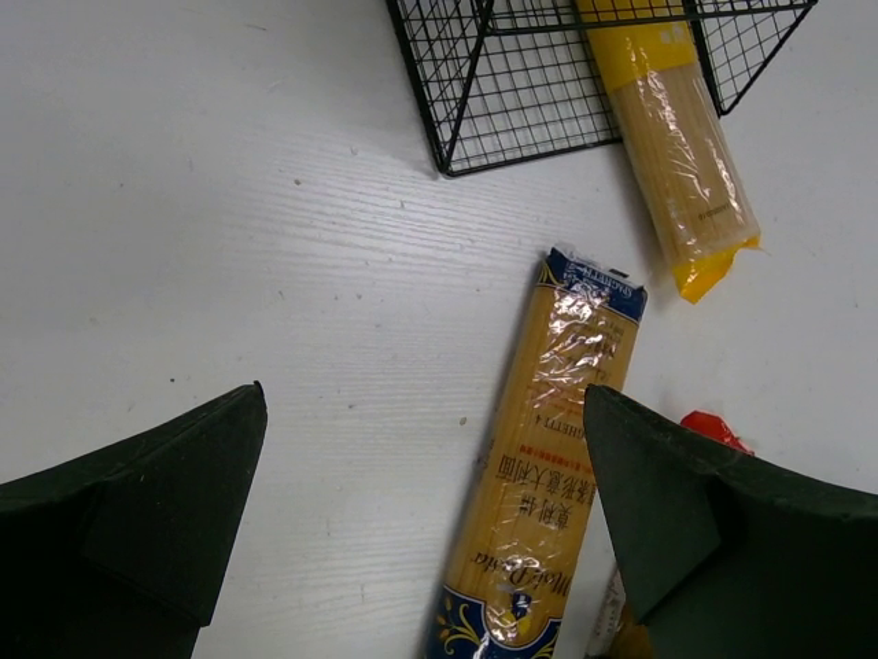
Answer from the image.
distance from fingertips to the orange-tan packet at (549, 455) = 7.8 inches
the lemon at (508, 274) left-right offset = not in view
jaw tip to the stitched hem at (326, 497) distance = no stitched hem in this image
